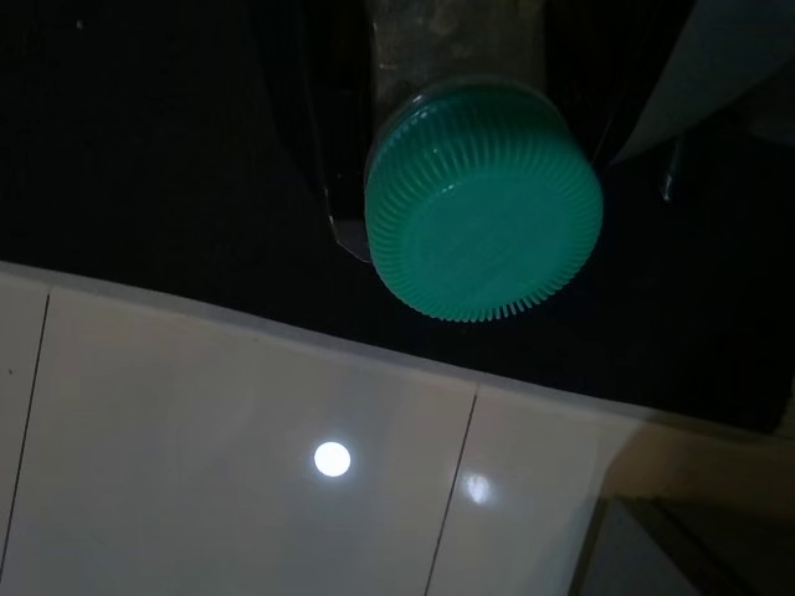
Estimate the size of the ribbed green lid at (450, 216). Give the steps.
True size ≈ 3.1 cm
Edges: (372, 256), (580, 152)
Size in pixels = √((580 − 372)² + (256 − 152)²) = 233 px
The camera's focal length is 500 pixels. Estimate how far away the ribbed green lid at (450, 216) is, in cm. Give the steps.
Distance from the camera = focal length × true size / size in pixels = 500 × 3.1 / 233 = 6.7 cm
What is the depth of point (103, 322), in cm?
62.0
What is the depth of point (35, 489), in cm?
64.1
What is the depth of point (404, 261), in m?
0.070
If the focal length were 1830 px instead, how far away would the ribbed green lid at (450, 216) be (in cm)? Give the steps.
Distance from the camera = focal length × true size / size in pixels = 1830 × 3.1 / 233 = 24.3 cm
